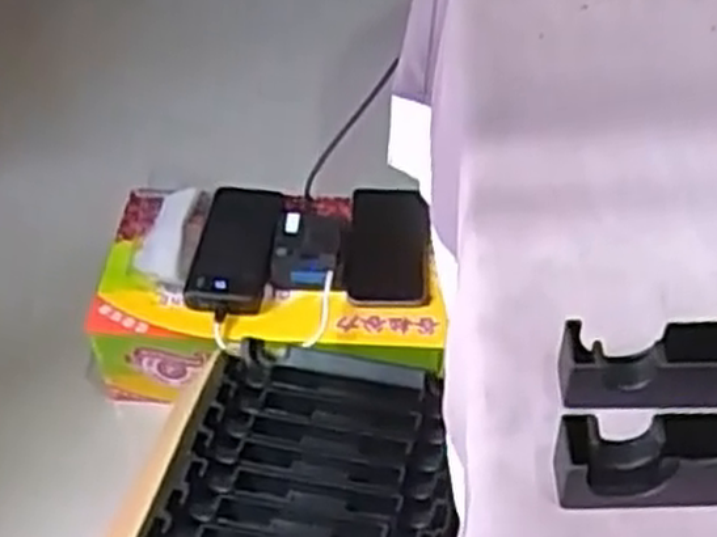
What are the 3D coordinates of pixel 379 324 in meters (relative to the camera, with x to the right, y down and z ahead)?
(0.022, 0.056, 1.021)

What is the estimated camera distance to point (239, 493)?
30.19 inches

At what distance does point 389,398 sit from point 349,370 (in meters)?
0.05

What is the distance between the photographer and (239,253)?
105.4cm

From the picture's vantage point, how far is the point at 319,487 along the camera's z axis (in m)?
0.77

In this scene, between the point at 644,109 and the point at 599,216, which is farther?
the point at 644,109

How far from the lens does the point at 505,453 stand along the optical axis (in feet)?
1.31

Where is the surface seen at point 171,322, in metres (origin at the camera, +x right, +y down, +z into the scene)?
(-0.182, 0.055, 1.019)

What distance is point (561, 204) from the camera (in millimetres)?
512

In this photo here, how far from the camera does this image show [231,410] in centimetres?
82.1

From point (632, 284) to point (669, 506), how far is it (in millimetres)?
121

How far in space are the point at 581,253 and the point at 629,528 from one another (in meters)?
0.15

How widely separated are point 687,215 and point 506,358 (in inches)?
5.40

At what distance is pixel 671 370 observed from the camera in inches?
15.87

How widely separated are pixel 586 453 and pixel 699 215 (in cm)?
19.1

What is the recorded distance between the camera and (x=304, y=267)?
1.04 metres

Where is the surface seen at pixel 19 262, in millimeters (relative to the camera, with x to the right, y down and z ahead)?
(-369, -4, 1155)

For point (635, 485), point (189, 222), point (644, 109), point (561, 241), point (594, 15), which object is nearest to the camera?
point (635, 485)

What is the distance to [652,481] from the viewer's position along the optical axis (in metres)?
0.38

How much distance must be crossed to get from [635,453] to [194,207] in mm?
792

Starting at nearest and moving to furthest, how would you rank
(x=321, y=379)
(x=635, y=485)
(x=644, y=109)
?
1. (x=635, y=485)
2. (x=644, y=109)
3. (x=321, y=379)

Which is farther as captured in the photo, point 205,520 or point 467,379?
point 205,520

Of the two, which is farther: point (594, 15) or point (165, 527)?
point (165, 527)
